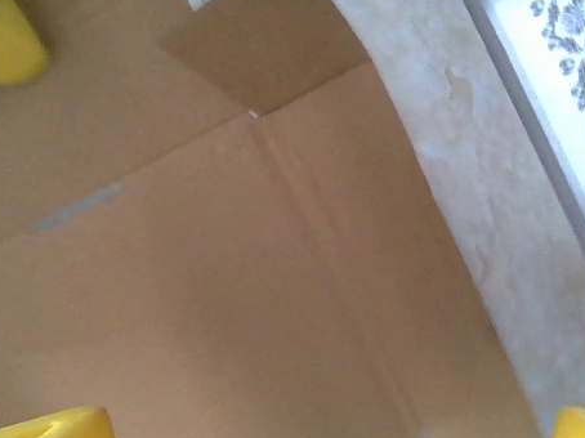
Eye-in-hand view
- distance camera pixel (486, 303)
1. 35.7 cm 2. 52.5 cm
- 1
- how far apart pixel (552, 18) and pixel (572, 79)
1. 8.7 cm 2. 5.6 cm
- 2
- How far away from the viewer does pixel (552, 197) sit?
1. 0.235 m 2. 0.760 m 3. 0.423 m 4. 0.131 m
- 3
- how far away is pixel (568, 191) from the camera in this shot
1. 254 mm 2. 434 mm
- 2
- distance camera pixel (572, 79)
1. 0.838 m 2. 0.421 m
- 2
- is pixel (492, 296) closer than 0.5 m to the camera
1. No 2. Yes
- 2
